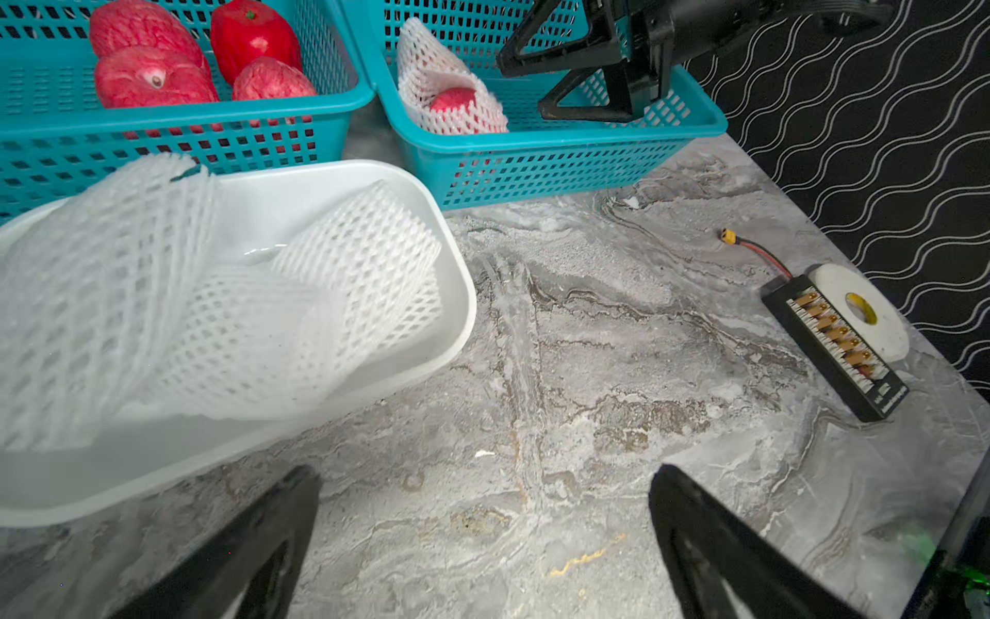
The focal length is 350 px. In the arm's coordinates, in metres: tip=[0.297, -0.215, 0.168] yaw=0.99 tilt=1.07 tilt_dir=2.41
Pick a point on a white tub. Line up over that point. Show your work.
White tub: at (460, 288)
Where the gripper would land: (424, 514)
Error right in the picture ≈ 0.005 m
Error up in the picture ≈ 0.120 m
Picture right, in the arm's axes = (cos(yaw), sin(yaw)) = (cos(0.99), sin(0.99)) = (0.549, 0.836)
Picture up, in the arm's axes = (-sin(yaw), cos(yaw)) = (-0.836, 0.549)
Move = error right × picture right + error up × picture up = 0.005 × (0.549, 0.836) + 0.120 × (-0.836, 0.549) = (-0.098, 0.070) m
Target = tip + move = (0.297, -0.215) + (-0.098, 0.070) = (0.199, -0.145) m
Distance to move = √((-0.098)² + 0.070²) = 0.120 m
Already lined up (within 0.02 m)? 0.120 ≥ 0.02, so no
